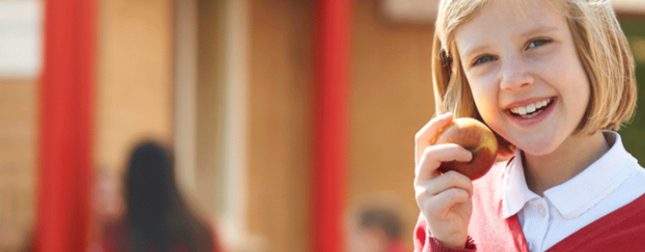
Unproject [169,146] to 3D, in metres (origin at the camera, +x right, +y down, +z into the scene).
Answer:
(-0.74, 0.10, 3.75)

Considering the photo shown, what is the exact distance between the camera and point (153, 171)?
3436 millimetres

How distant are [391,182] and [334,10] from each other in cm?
143

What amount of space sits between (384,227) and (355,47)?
1455mm

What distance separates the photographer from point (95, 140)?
3.06m

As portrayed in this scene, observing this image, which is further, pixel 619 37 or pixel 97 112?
pixel 97 112

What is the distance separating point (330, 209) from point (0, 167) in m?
2.34

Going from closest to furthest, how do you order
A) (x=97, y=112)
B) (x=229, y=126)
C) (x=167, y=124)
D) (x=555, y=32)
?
1. (x=555, y=32)
2. (x=97, y=112)
3. (x=167, y=124)
4. (x=229, y=126)

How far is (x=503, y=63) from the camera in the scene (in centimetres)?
119

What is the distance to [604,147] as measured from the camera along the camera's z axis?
4.24ft

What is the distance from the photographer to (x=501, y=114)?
1.24 m

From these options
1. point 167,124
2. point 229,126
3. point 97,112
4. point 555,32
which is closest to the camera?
point 555,32

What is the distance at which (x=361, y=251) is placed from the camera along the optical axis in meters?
4.76

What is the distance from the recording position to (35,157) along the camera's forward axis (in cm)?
292

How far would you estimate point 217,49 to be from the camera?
4.66 m

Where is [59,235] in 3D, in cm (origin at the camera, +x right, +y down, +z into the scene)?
(-98, 41, 292)

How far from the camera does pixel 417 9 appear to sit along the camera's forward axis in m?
5.40

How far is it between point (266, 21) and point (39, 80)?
2.14m

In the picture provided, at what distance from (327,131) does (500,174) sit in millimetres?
3513

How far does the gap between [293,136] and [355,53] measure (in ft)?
2.89

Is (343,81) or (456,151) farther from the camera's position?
(343,81)

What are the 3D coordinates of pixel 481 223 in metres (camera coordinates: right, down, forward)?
(0.27, 0.16, 1.30)

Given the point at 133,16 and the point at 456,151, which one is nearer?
the point at 456,151
